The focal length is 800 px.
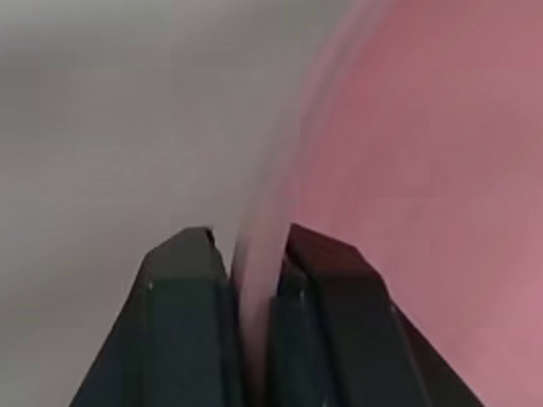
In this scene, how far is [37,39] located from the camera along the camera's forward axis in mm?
158

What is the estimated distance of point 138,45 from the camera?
169 millimetres

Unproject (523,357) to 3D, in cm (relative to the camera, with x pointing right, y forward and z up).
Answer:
(4.1, 14.0, -2.5)

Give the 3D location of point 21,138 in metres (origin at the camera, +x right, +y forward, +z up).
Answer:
(-0.049, 0.151, 0.013)

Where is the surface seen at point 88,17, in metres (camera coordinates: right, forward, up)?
(-0.039, 0.165, 0.040)

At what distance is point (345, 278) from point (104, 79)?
0.103 metres

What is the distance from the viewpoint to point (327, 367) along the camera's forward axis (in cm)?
6.9

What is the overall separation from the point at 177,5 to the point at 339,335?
0.404 feet

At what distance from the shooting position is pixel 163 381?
0.064 meters

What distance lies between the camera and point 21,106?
0.153m

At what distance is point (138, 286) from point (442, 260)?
69 millimetres

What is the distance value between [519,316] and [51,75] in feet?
0.320

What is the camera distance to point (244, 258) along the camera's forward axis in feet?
0.260

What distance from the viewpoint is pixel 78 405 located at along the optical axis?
63 mm

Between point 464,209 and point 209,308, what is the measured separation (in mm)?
68

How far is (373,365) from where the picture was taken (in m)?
0.068

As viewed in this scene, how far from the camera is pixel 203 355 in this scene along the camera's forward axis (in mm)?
66
